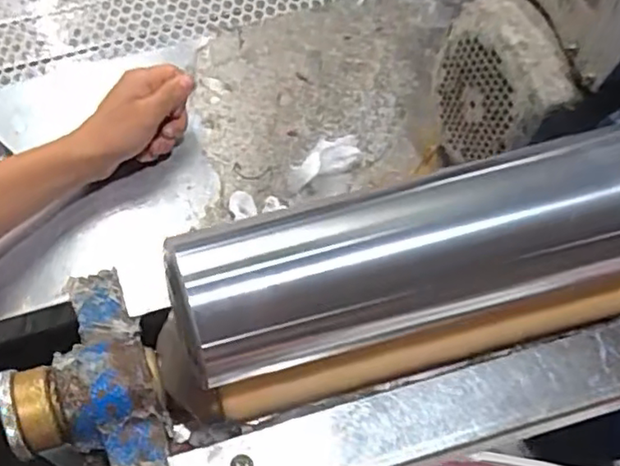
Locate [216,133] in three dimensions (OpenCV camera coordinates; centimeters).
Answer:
(-9.8, -9.8, 66.5)

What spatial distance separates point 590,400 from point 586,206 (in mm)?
90

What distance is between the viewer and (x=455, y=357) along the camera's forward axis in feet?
0.964

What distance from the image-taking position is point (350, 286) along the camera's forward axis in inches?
8.78

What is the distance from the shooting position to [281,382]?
0.257 metres

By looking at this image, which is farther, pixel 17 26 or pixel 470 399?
pixel 17 26

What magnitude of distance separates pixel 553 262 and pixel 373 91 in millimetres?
486

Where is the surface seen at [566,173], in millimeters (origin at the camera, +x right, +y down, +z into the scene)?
(88, -19, 250)

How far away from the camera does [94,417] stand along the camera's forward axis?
0.242 m

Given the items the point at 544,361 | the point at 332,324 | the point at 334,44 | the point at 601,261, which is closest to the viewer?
the point at 332,324

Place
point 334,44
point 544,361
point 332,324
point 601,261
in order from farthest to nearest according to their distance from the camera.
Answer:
point 334,44 → point 544,361 → point 601,261 → point 332,324

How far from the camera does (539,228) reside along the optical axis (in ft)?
0.803

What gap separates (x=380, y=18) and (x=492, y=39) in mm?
238

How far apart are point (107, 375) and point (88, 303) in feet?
0.156

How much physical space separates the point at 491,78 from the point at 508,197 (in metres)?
0.337

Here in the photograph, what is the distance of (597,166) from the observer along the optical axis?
0.252m

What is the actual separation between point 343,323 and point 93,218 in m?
0.433

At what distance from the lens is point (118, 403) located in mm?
245

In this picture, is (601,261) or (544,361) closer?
(601,261)

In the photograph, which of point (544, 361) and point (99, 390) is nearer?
point (99, 390)

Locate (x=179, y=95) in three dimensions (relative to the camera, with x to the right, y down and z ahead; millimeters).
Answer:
(-123, -124, 604)

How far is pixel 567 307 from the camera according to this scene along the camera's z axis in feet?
0.972

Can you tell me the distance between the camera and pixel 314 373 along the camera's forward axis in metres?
0.261
